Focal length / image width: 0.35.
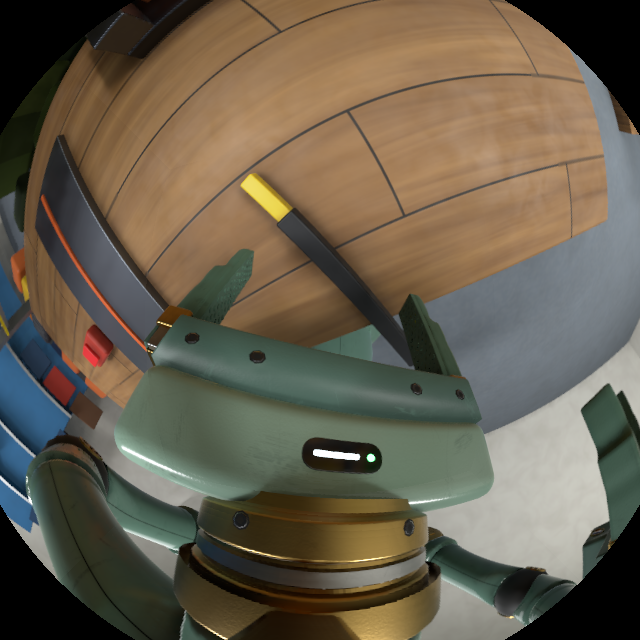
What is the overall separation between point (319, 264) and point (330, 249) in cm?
1.6

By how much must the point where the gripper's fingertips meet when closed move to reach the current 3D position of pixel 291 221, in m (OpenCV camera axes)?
(-0.030, -0.050, 0.009)

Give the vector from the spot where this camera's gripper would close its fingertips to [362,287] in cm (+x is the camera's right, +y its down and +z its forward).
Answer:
(3.0, -0.3, 4.2)

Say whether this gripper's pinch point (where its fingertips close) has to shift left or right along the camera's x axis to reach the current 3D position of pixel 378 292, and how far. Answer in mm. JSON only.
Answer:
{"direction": "right", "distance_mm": 50}

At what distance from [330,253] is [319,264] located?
0.044ft

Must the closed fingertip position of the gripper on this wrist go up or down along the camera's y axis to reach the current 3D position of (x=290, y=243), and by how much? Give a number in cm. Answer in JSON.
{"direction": "up", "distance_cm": 4.3}

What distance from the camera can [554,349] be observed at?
1296 millimetres

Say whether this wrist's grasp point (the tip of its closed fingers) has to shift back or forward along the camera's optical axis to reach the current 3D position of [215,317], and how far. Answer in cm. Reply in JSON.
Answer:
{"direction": "back", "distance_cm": 5.3}

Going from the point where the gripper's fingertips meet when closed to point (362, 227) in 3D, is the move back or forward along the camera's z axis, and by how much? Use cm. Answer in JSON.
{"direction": "forward", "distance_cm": 2.5}

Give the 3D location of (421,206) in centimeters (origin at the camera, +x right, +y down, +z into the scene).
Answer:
(8.5, -9.5, 15.7)

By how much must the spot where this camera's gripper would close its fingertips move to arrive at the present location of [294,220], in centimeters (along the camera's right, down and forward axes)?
(-2.7, -5.1, 0.8)

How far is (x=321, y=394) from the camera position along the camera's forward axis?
0.056 metres

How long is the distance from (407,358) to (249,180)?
0.242m

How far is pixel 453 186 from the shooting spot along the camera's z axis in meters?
0.140

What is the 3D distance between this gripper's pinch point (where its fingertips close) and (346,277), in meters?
0.041

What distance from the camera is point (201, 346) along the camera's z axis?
57 millimetres

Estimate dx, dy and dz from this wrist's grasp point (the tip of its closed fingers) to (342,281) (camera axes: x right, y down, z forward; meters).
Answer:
(0.012, -0.008, 0.039)

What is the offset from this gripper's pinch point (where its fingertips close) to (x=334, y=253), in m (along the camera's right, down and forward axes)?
(0.004, -0.030, 0.028)

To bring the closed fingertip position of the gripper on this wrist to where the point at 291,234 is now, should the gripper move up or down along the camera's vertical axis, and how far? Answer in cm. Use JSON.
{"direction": "up", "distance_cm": 4.2}

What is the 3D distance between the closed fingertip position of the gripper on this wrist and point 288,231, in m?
0.057
